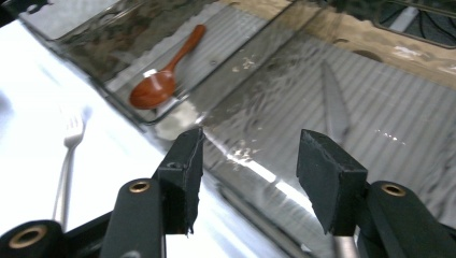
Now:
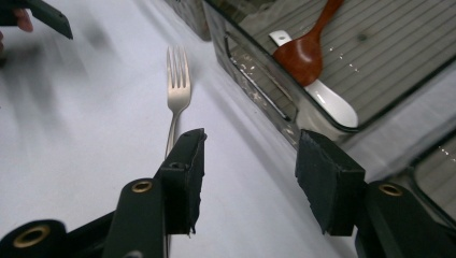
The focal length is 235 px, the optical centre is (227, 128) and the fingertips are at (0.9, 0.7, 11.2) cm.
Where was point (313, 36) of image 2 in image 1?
[168, 68]
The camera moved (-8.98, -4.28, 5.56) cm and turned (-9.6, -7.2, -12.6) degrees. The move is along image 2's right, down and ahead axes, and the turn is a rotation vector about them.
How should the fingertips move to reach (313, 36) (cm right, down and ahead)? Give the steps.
Match in image 1: (168, 68)
Lens distortion: small
Corrected for the turn = (168, 68) rotated by (9.6, 7.2, 12.6) degrees = (215, 17)
Shift in x = 215 - 313 = -98 px
Pixels from centre = 215 - 227 = -12 px
Depth = (focal length * move right - pixels from centre * move ahead) / shift = (235 * (-8.98) - (-12) * 5.56) / (-98) = (-2110.3 - (-66.72)) / (-98) = -2043.58 / (-98) = 20.9 cm
Right of the camera: about 7.7 cm
Down from the camera: about -8.3 cm
Offset = (right, down, depth) - fingertips = (7.7, -8.3, 20.9) - (0.9, 0.7, 11.2) = (6.8, -9.0, 9.7) cm
Would closing now pinch that exact spot? no
